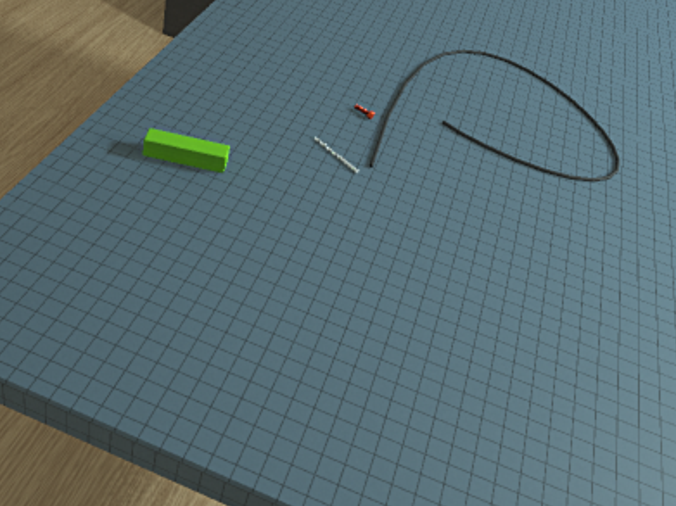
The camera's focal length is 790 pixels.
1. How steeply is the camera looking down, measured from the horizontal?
42°.
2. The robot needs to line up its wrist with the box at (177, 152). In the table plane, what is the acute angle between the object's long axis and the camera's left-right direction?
4°.
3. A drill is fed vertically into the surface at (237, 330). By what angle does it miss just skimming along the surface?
90°.
